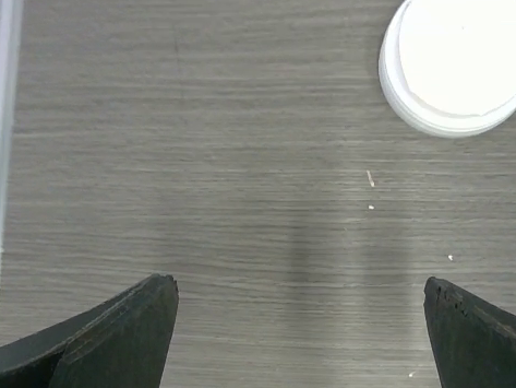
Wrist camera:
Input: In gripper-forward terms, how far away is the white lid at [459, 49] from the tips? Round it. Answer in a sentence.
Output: Projected onto the approach axis, the distance from the fingertips to the white lid at [459, 49] comes to 6 inches.
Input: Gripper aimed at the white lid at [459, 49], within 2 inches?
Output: No.
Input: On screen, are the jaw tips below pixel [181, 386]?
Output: No.
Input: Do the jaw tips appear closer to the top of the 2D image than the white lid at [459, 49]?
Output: No.
